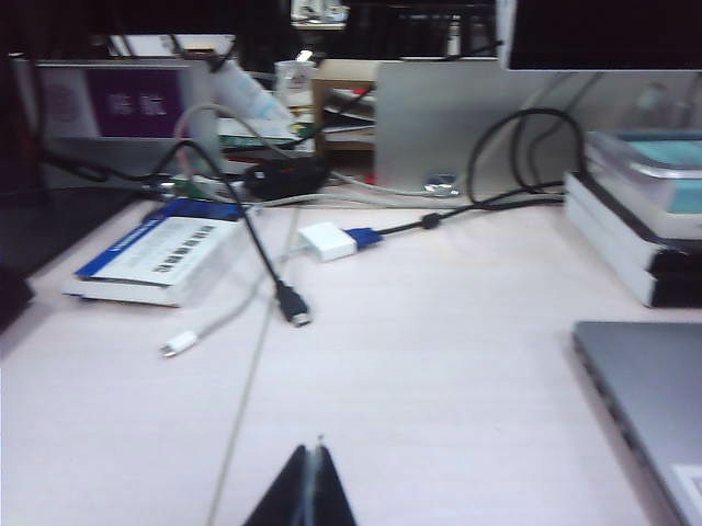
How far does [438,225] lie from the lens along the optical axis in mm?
573

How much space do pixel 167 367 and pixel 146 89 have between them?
1.271ft

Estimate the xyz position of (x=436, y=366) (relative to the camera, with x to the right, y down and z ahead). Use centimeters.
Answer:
(5.4, 7.4, 35.8)

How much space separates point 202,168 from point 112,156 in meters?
0.114

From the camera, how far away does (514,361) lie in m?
0.363

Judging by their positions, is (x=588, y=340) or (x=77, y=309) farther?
(x=77, y=309)

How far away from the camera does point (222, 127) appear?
2.234ft

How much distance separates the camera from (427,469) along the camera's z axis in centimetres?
28.0

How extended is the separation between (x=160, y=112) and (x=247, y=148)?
0.112m

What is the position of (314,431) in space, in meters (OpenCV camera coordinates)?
(-0.028, 0.102, 0.304)

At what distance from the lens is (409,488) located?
0.269 m

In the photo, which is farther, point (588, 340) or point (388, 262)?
point (388, 262)

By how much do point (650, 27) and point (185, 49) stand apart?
590 millimetres

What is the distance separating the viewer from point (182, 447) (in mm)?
294

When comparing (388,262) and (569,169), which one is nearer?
(388,262)

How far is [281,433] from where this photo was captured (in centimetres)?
30.3

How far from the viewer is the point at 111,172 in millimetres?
640

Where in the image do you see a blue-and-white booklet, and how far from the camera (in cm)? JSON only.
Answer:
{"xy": [159, 254], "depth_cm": 46.1}
